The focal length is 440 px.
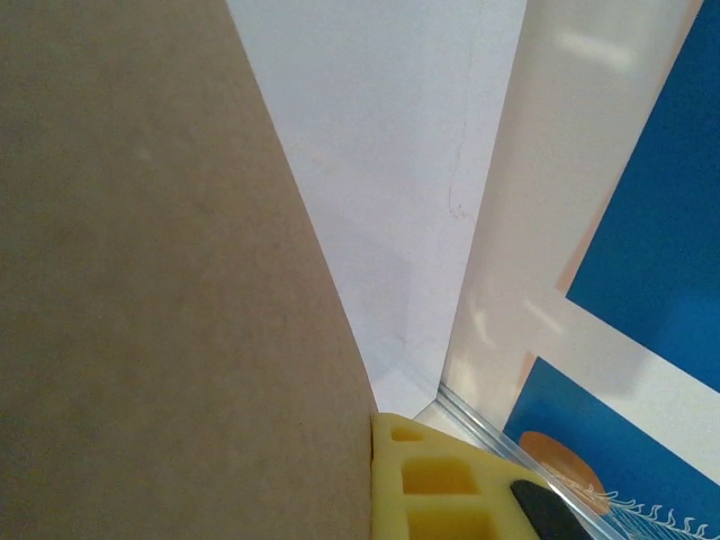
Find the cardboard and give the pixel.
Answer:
(146,281)

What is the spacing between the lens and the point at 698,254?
0.387 meters

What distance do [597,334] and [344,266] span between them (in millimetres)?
324

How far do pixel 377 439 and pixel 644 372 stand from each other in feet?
1.737

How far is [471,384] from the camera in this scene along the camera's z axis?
31.18 inches

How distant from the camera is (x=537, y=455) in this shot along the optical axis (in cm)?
74.5

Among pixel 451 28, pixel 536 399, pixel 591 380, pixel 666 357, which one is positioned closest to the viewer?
pixel 451 28

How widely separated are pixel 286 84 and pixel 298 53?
0.019 m

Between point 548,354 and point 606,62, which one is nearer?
point 606,62

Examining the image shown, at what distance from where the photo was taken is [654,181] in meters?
0.384

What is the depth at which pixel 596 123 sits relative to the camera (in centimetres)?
39.7

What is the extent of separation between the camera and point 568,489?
2.379 ft

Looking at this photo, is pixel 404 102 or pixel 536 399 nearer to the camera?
pixel 404 102

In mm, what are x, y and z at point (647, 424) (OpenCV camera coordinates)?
(345, 187, 527)

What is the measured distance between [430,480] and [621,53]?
405 millimetres

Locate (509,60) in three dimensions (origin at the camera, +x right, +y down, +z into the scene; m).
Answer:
(0.137, -0.193, 0.406)

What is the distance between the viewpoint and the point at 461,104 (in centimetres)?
39.5

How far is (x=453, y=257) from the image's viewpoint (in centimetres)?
55.8
